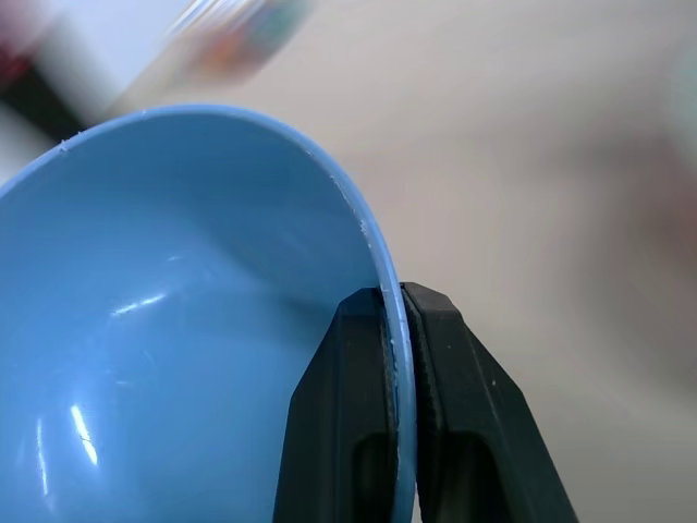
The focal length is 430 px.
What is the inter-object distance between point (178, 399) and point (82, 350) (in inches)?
1.52

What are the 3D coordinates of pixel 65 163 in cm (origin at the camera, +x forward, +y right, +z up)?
(11.6, -7.6, 2.7)

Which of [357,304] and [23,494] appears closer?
[357,304]

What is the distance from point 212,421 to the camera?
0.13m

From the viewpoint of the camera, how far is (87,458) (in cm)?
13.2

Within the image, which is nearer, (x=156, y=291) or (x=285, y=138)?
(x=285, y=138)

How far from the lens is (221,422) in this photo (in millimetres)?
125

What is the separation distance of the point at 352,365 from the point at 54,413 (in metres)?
0.12

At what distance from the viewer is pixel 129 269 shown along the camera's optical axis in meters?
0.14

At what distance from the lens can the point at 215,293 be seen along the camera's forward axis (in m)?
0.14

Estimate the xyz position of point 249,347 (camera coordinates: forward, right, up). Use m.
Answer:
(0.128, -0.029, -0.025)

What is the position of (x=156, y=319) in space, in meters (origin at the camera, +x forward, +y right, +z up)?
(0.141, -0.063, -0.019)

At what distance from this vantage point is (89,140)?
0.363ft

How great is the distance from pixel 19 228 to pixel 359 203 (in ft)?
0.35

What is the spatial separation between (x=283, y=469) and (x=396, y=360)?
2.3cm

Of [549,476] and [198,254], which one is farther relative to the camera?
[198,254]

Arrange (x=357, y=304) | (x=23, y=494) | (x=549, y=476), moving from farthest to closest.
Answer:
(x=23, y=494) > (x=357, y=304) > (x=549, y=476)

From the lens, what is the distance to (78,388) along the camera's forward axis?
139mm

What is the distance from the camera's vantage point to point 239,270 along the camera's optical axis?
0.440ft

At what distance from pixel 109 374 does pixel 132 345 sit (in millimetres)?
11

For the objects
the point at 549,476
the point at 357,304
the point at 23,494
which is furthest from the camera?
the point at 23,494

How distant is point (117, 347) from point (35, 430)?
0.110 feet

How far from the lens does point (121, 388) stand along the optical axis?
138 millimetres
